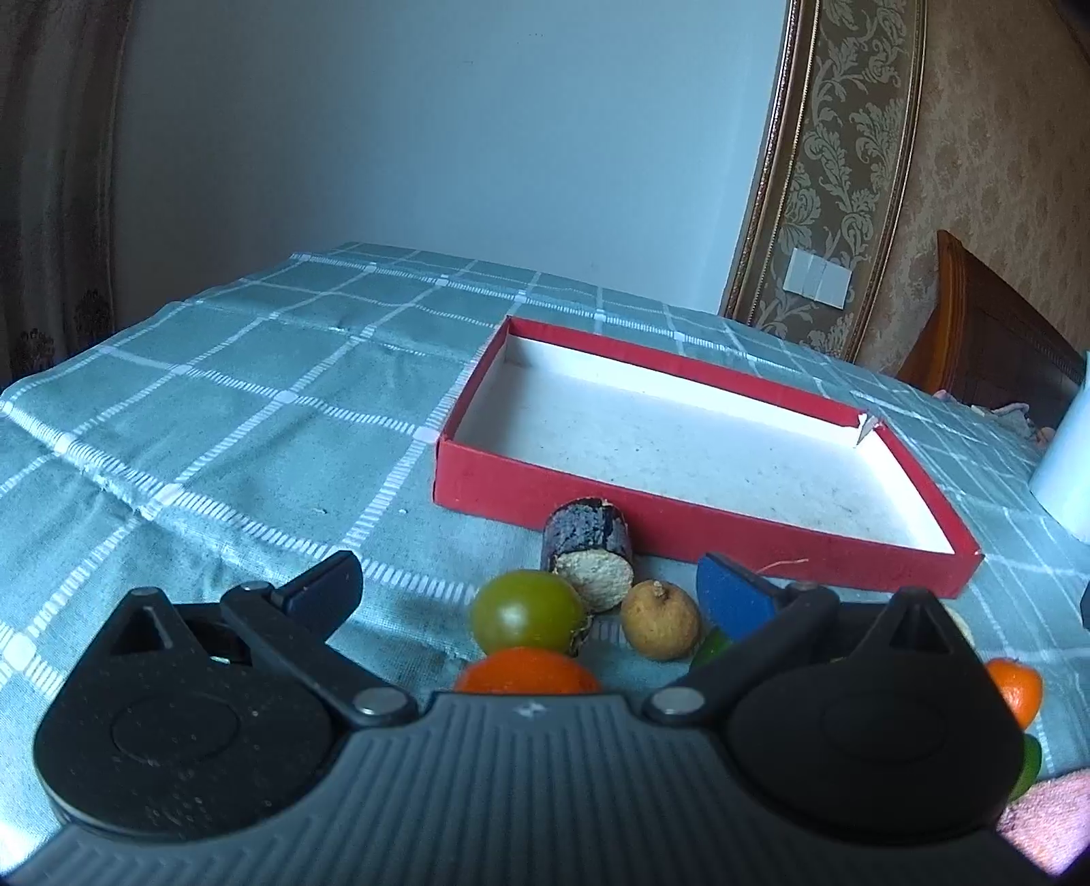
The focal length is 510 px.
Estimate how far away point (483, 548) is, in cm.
20.3
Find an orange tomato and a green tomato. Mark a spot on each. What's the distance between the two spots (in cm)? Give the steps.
Orange tomato: at (520, 668), depth ≈ 11.7 cm
Green tomato: at (528, 607), depth ≈ 14.2 cm
Gap in the image plane ≈ 0.8 cm
Depth gap = 14.2 − 11.7 = 2.5 cm
Straight-line distance = √(gap in the image plane² + depth gap²) = √(0.8² + 2.5²) = 2.6 cm
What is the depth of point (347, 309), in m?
0.42
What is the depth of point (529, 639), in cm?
13.8
